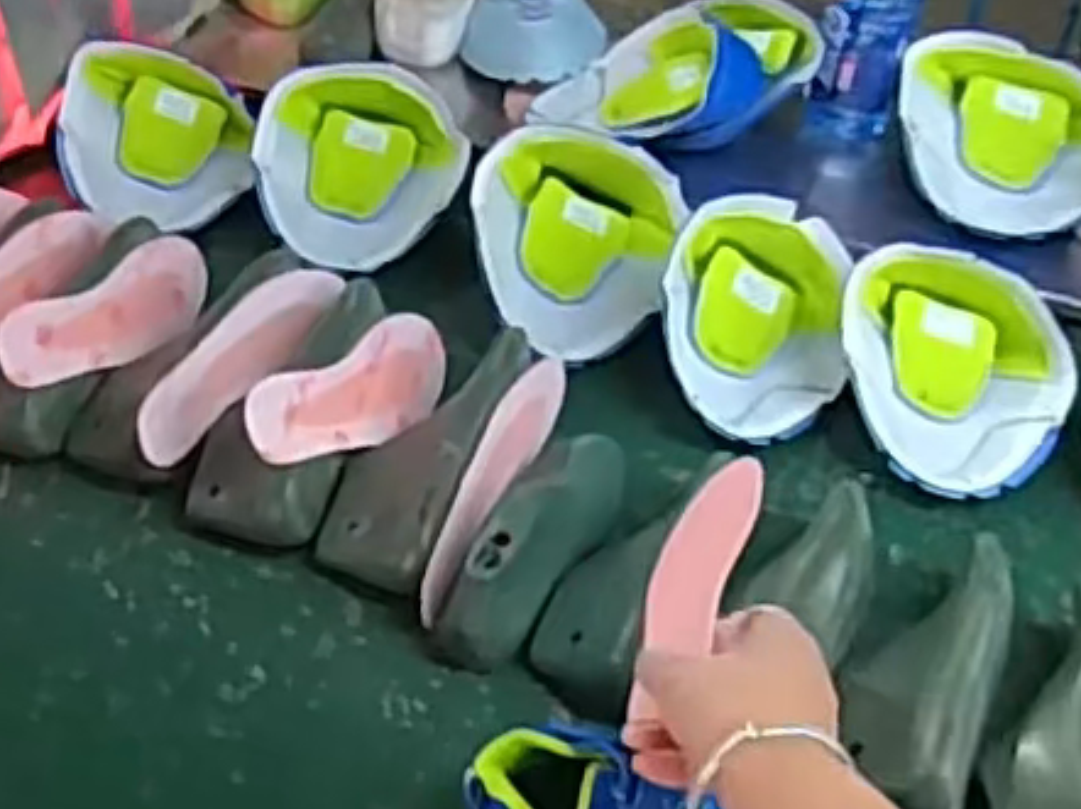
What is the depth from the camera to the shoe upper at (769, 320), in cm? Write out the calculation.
Edge pixels: (758, 193), (758, 447)
True size across the view ≈ 17.4 cm
Apparent size = 447 − 193 = 254 px
Focal length ≈ 1390 px
Distance = focal length × true size / apparent size = 1390 × 17.4 / 254 = 95.2 cm
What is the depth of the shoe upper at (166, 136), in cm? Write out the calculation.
Edge pixels: (54, 136), (251, 136)
True size across the view ≈ 16.2 cm
Apparent size = 251 − 54 = 197 px
Distance = focal length × true size / apparent size = 1390 × 16.2 / 197 = 114.3 cm
